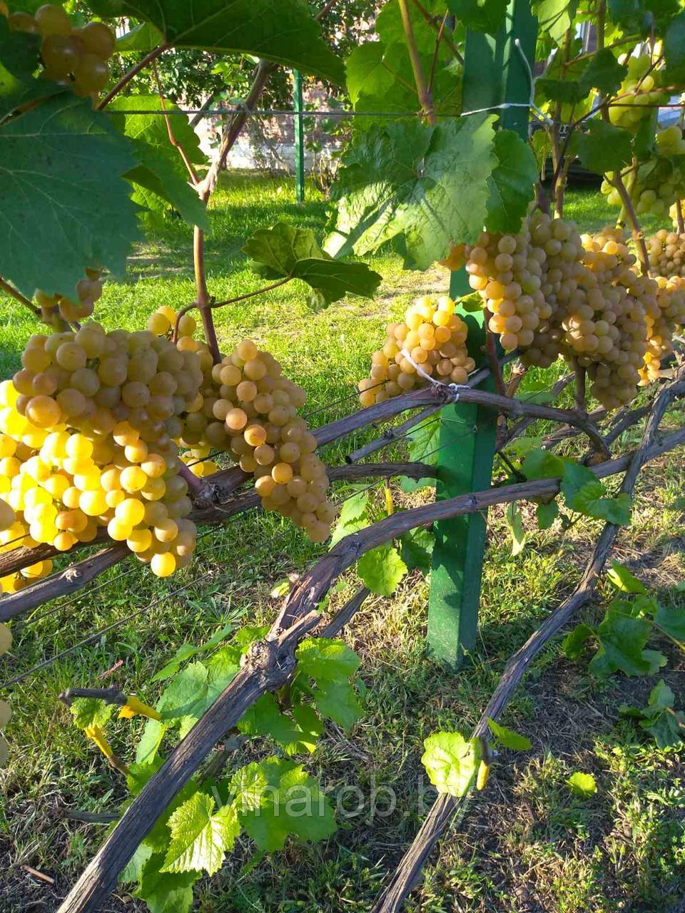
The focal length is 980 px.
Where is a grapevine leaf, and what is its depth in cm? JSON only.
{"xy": [414, 186], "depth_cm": 62.2}
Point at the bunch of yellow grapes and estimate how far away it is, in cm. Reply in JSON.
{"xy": [254, 429], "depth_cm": 56.1}
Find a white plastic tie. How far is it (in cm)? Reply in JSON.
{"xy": [433, 380], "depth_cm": 75.2}
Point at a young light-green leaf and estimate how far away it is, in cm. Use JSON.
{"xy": [200, 835], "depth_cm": 64.2}
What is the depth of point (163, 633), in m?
1.02
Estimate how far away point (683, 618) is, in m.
0.97
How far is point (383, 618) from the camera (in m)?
1.05
